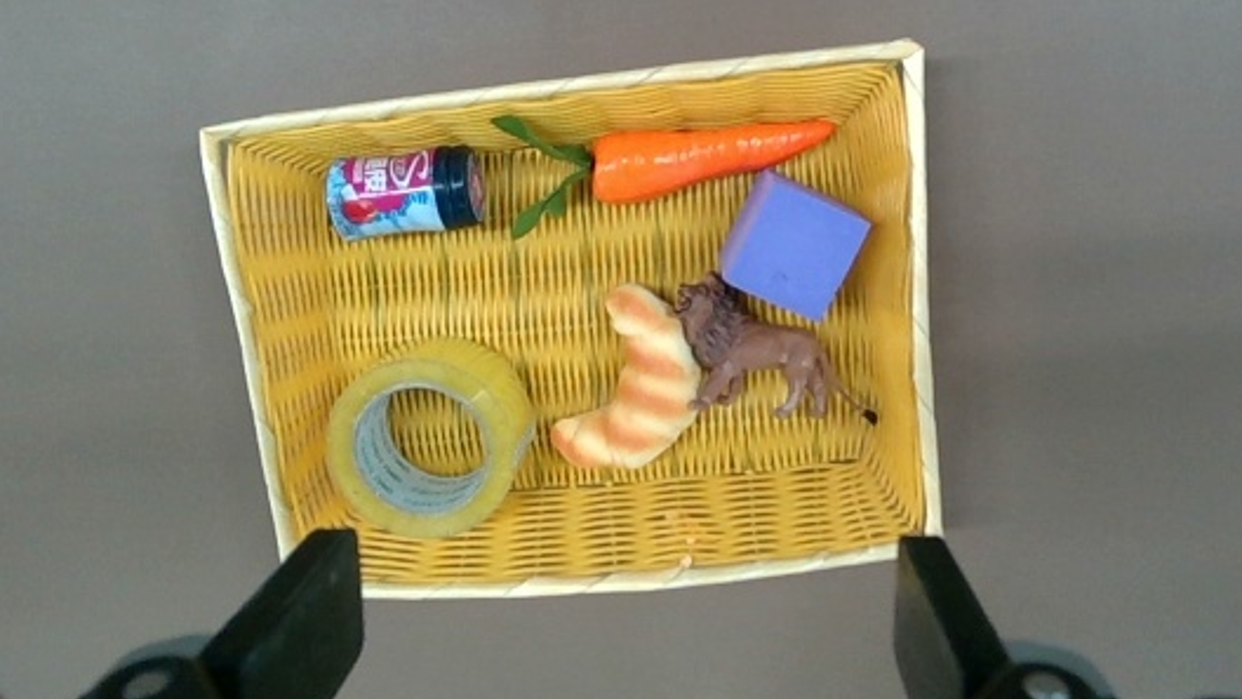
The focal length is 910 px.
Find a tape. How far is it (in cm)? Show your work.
Location: (401, 497)
Edge pixels: (338, 488), (526, 395)
Size in pixels = sqrt((526 - 338)**2 + (488 - 395)**2) = 210 px
Real size ~ 12.1 cm
Depth = focal length * real size / size in pixels = 910 * 12.1 / 210 = 52.4 cm
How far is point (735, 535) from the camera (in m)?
0.517
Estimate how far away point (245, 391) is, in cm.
57.3
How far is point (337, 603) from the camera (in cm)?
14.0
